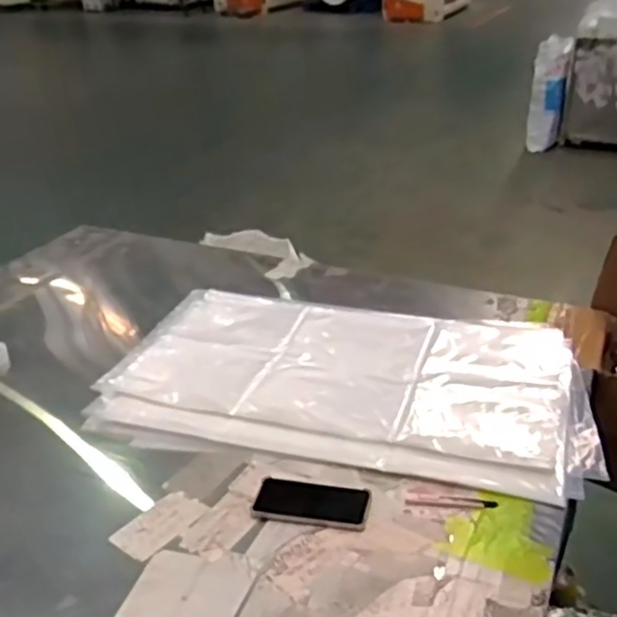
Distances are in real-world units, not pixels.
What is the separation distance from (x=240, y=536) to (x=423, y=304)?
0.785 m

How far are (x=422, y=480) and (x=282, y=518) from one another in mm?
217

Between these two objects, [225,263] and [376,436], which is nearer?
[376,436]

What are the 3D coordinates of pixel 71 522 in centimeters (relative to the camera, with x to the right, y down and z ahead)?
(-36.1, 33.1, 105.6)

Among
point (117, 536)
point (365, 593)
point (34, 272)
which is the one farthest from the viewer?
point (34, 272)

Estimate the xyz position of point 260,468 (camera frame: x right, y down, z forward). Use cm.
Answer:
(-7.4, 25.0, 105.7)

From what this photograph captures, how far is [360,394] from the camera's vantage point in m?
1.174

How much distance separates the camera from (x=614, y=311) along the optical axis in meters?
1.494

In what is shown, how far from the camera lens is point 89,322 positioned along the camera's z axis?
1677 mm

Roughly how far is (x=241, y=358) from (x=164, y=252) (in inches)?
22.25

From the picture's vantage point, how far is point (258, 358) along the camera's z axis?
127.7cm

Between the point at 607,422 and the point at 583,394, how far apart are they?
209 mm

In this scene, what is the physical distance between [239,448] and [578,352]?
2.316 feet

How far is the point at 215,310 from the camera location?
1.526 metres

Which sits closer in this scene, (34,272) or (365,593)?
(365,593)

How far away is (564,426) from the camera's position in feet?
3.604

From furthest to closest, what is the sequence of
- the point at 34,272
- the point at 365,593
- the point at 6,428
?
the point at 34,272 → the point at 6,428 → the point at 365,593

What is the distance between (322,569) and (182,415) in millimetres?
396

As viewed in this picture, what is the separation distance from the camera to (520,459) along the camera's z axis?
3.444ft

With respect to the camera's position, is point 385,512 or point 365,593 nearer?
point 365,593

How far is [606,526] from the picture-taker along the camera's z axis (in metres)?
1.695

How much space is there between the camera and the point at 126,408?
1180 mm

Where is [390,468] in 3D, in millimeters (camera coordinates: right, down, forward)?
(126, 248, 1037)
